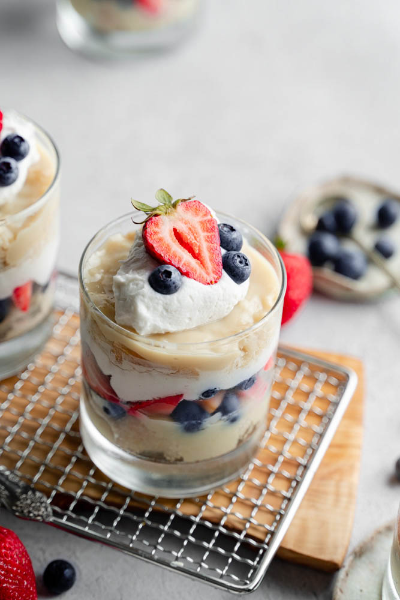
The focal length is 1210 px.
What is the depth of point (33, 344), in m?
0.61
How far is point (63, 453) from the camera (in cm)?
57.5
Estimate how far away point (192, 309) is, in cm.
49.3
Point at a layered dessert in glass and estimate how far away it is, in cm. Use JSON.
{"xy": [178, 346], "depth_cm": 48.6}
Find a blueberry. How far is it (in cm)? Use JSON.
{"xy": [189, 415], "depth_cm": 51.0}
